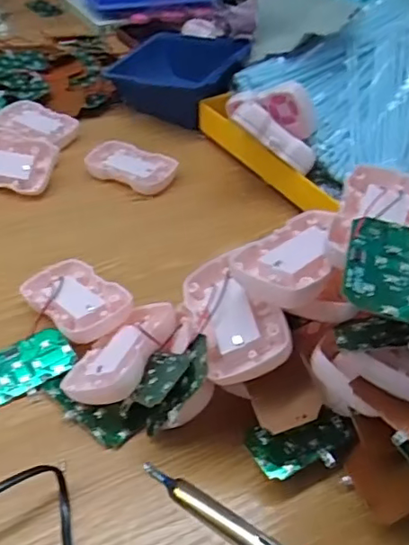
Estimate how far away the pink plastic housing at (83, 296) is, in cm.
41.6
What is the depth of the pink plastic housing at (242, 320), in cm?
34.0
